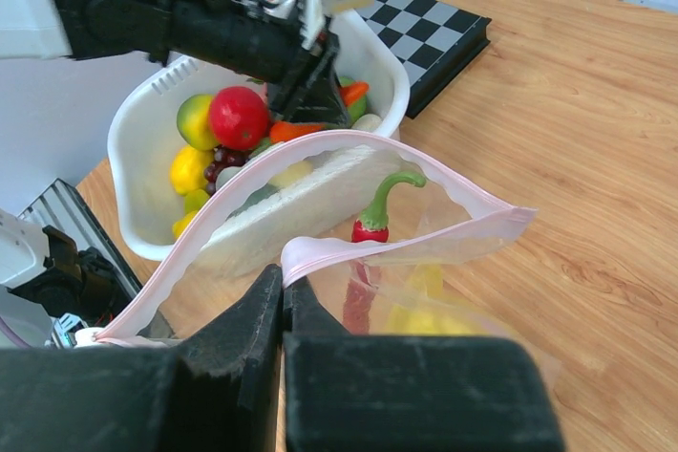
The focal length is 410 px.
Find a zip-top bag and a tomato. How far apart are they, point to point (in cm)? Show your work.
Zip-top bag: pixel (411, 220), depth ≈ 48.9 cm
Tomato: pixel (239, 112), depth ≈ 49.7 cm
Offset in the image plane ≈ 24.5 cm
Depth offset = 49.7 − 48.9 = 0.8 cm
Straight-line distance = √(offset in the image plane² + depth offset²) = √(24.5² + 0.8²) = 24.5 cm
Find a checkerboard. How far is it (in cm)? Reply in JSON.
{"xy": [431, 32], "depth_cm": 55.7}
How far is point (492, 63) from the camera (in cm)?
54.7
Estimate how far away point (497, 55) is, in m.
0.550
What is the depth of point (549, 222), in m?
0.436
